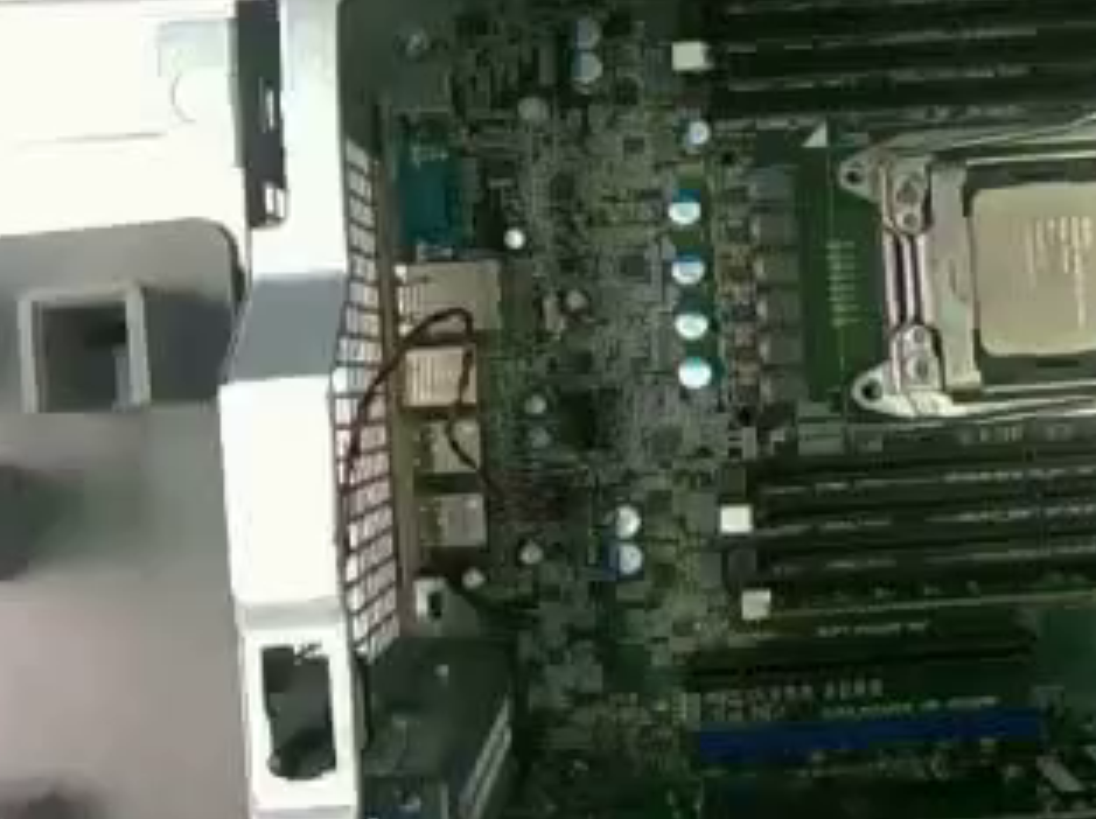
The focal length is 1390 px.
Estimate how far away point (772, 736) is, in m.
0.351
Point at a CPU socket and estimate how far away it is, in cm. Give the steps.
Location: (1038, 246)
Endpoints: (1029, 131), (1044, 410)
Span in the image = sqrt((1044 - 1029)^2 + (410 - 131)^2) = 279 px
Physical span: about 7.2 cm
Distance = focal length * physical span / span in the image = 1390 * 7.2 / 279 = 35.9 cm
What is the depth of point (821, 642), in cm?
35.4
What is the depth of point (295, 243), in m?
0.221
